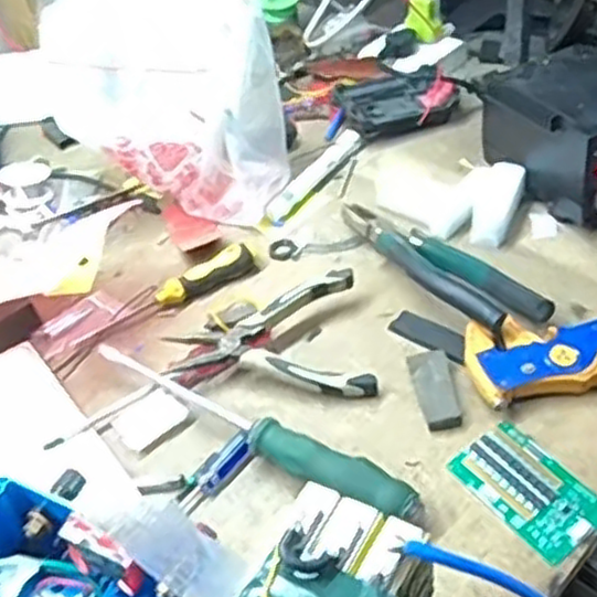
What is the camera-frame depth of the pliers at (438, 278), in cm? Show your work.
Opposite edges: (343, 205), (545, 323)
Real span parallel to the image plane ≈ 17.8 cm
Apparent span = √((545 − 343)² + (323 − 205)²) = 234 px
Focal length ≈ 800 px
Distance from the camera = focal length × real span / apparent span = 800 × 17.8 / 234 = 60.9 cm
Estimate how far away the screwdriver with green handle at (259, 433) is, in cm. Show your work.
Opposite edges: (102, 356), (419, 495)
Real span parallel to the image plane ≈ 22.7 cm
Apparent span = √((419 − 102)² + (495 − 356)²) = 346 px
Distance from the camera = focal length × real span / apparent span = 800 × 22.7 / 346 = 52.5 cm
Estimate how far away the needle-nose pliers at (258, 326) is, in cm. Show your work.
Opposite edges: (166, 338), (377, 395)
Real span parallel to the image plane ≈ 15.6 cm
Apparent span = √((377 − 166)² + (395 − 338)²) = 219 px
Distance from the camera = focal length × real span / apparent span = 800 × 15.6 / 219 = 57.0 cm
